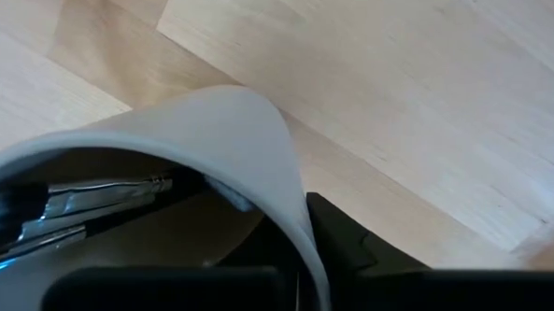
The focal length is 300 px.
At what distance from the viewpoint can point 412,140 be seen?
0.575ft

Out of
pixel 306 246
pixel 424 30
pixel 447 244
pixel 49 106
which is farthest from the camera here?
pixel 447 244

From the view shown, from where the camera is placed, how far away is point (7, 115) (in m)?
0.186

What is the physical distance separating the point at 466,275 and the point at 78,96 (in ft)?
0.675

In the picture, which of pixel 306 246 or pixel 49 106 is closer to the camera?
pixel 306 246

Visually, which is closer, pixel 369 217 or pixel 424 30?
pixel 424 30

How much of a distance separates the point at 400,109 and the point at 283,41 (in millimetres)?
74

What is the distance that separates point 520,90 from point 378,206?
100mm

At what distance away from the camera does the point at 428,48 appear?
0.155m

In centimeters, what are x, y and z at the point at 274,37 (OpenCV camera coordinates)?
(-0.1, -6.2, 15.8)

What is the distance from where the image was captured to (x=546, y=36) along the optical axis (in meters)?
0.150

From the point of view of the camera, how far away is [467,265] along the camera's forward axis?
0.208 metres

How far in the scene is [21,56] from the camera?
17.0 centimetres

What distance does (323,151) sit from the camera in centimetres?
18.2

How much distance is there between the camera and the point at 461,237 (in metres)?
0.200

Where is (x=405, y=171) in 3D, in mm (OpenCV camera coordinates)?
(78, 10, 183)

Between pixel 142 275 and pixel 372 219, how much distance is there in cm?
18.3
